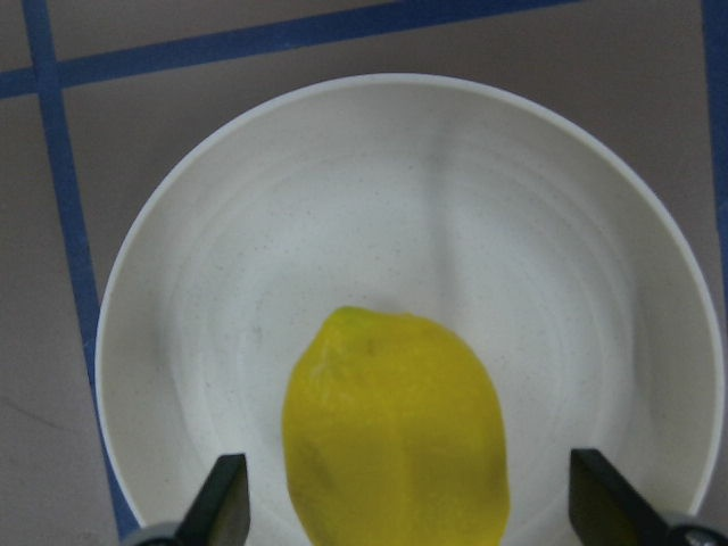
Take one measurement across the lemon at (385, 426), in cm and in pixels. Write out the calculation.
Physical size ≈ 6.2 cm
Edges: (282, 426), (503, 426)
Size in pixels = 503 - 282 = 221 px
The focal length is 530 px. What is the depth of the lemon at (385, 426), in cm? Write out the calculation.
Distance = focal length × physical size / size in pixels = 530 × 6.2 / 221 = 14.9 cm
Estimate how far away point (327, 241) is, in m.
0.19
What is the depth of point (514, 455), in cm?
18.8
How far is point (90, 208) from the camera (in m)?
0.20
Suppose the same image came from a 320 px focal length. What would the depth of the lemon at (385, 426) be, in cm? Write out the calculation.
Distance = focal length × physical size / size in pixels = 320 × 6.2 / 221 = 9.0 cm
